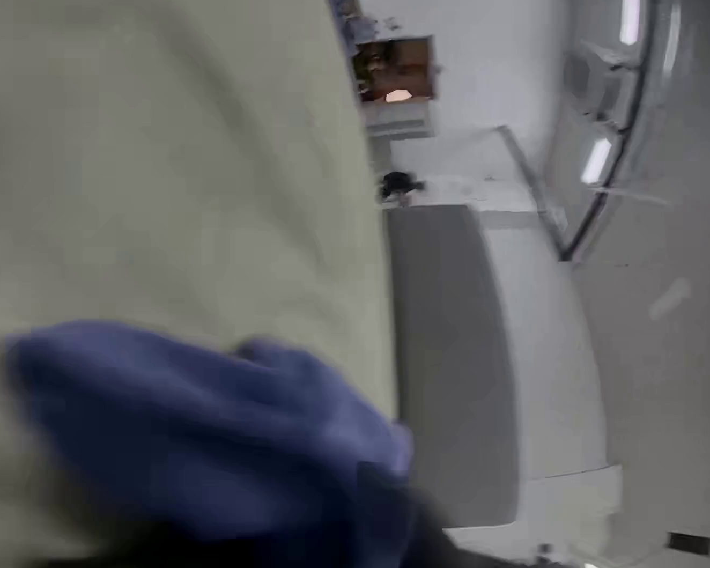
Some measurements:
Between the point at column 438, row 390 and the point at column 541, row 237, the one that lies farther from the camera is the point at column 541, row 237.
From the lens, the point at column 500, row 276 is about 7.15 m away.
The point at column 430, row 87 sits 6.40 m from the camera.
Of the point at column 441, row 136 and the point at column 439, row 252, the one farther from the camera is the point at column 441, row 136.
Measured point to point, the point at column 430, row 87 and the point at column 500, row 276 are 4.83 m apart.
The estimated distance from the point at column 541, row 237 to the point at column 438, row 390 is 8.49 m.
